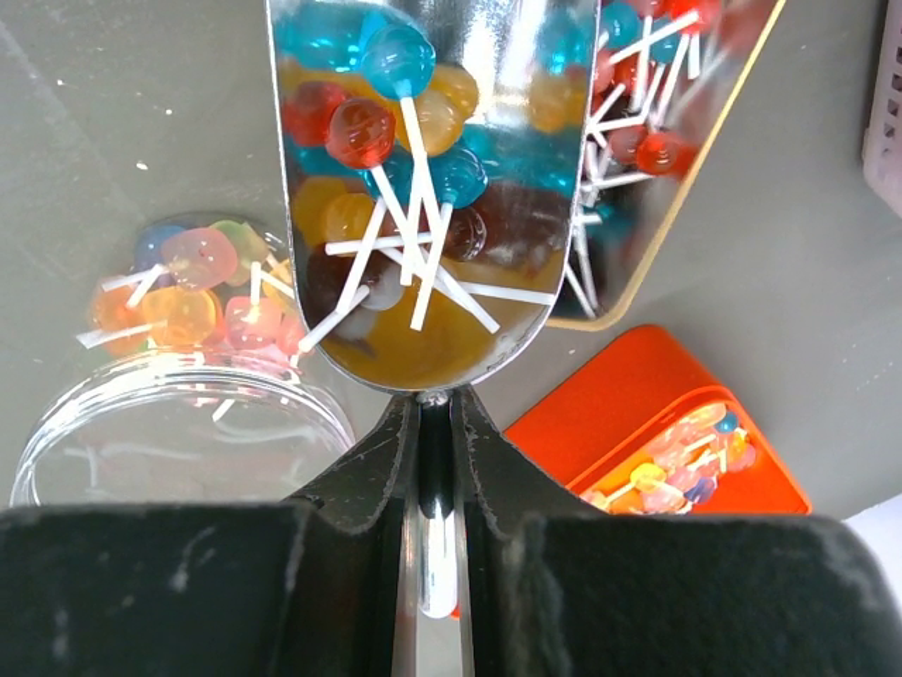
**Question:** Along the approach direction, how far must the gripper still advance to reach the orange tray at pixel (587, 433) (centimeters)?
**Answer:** ~6 cm

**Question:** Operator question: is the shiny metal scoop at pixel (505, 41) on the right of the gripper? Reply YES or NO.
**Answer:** YES

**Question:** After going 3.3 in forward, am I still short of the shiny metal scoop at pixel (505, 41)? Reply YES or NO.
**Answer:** NO

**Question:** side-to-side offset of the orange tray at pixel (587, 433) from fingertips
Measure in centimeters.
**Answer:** right: 7 cm

